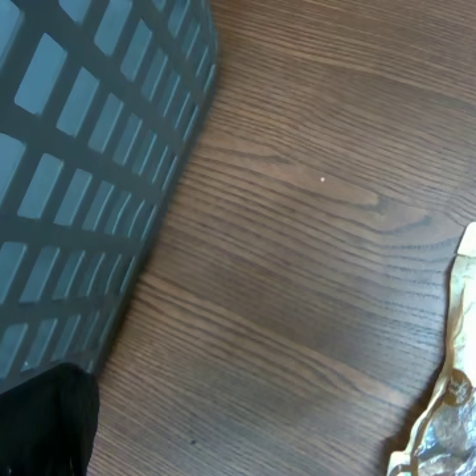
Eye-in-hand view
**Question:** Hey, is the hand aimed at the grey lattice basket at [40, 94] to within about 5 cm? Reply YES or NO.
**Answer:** NO

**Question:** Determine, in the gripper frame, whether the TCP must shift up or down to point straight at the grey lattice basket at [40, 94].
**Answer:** up

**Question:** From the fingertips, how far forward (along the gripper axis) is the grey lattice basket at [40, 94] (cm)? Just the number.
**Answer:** 8.6

